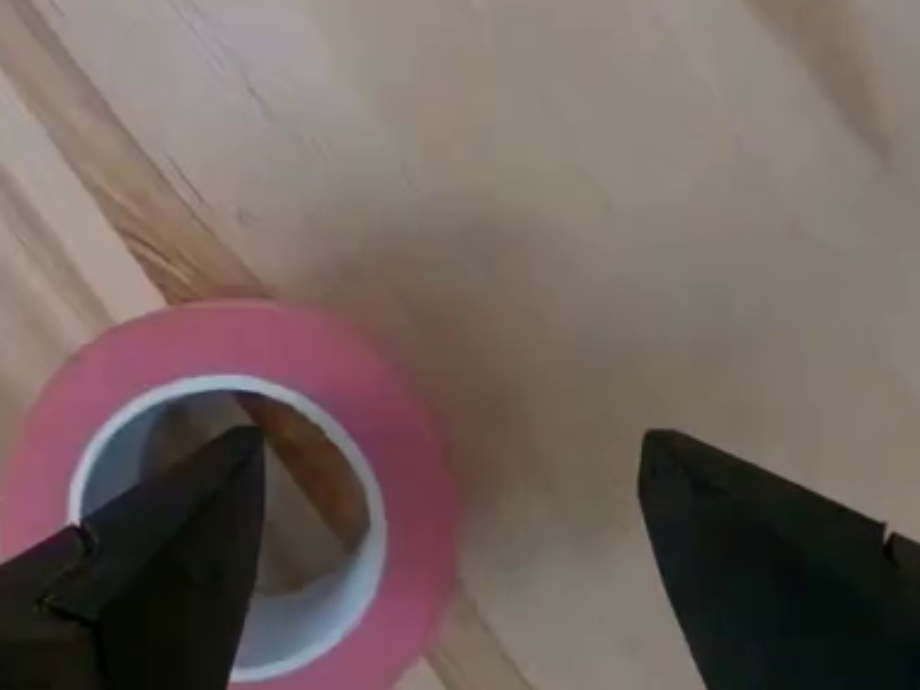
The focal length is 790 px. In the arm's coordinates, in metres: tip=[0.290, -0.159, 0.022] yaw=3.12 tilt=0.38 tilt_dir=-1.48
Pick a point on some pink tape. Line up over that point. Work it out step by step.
Pink tape: at (415, 475)
Where the gripper would land: (458, 480)
Offset right in the image ≈ -0.006 m
Offset up in the image ≈ 0.002 m
Image right, in the arm's axes = (cos(yaw), sin(yaw)) = (cos(3.12), sin(3.12)) = (-1.000, 0.022)
Image up, in the arm's axes = (-sin(yaw), cos(yaw)) = (-0.022, -1.000)
Move = offset right · image right + offset up · image up = -0.006 · (-1.000, 0.022) + 0.002 · (-0.022, -1.000) = (0.006, -0.002) m
New position = tip + move = (0.290, -0.159) + (0.006, -0.002) = (0.296, -0.161) m
Distance to move = √(0.006² + (-0.002)²) = 0.006 m
Lined up to begin with (within 0.02 m)? 0.006 < 0.02, so yes
